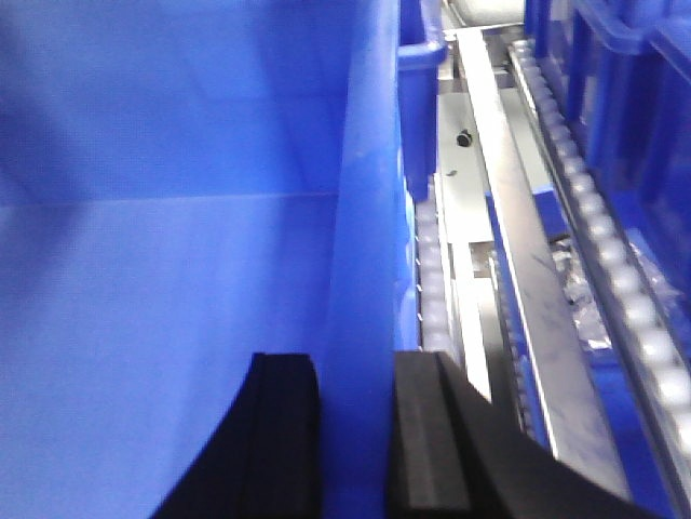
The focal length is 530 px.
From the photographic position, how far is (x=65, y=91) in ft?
0.970

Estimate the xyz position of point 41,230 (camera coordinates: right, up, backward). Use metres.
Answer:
(-0.202, 0.008, -0.362)

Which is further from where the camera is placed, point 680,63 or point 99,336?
point 680,63

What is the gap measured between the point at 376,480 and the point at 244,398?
0.086ft

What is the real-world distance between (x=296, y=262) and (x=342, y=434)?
25.4cm

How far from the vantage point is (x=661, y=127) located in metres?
0.453

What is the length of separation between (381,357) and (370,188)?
0.060 meters

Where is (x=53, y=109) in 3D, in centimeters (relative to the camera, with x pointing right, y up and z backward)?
(-16.4, 7.5, -30.6)

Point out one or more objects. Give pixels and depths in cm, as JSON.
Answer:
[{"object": "steel rail", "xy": [501, 213], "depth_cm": 51.5}]

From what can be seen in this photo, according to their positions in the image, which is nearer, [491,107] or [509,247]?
[509,247]

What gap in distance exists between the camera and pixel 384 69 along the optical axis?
0.198m

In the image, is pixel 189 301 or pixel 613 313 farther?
pixel 613 313

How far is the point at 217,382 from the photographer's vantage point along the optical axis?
28.6 cm

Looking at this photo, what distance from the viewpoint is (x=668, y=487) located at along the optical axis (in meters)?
0.323

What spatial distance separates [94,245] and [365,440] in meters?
0.302

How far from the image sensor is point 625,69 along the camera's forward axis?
446mm

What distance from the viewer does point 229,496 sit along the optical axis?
0.230 ft

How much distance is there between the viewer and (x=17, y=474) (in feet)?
0.921
